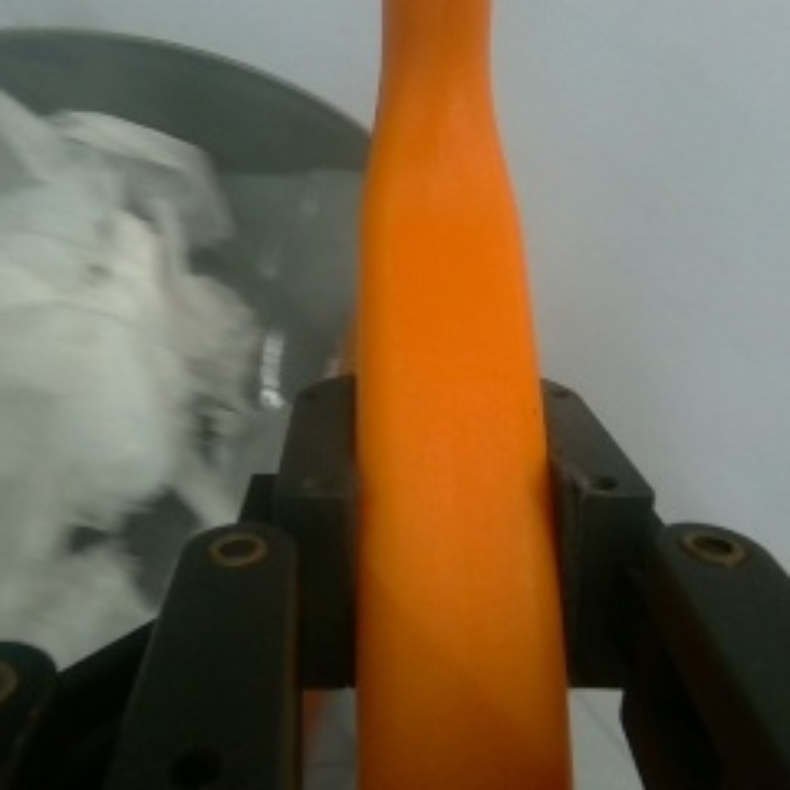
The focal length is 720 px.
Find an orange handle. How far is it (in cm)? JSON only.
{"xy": [462, 673], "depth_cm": 7.3}
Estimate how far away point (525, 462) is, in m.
0.083
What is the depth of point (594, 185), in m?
0.194
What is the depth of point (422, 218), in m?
0.097
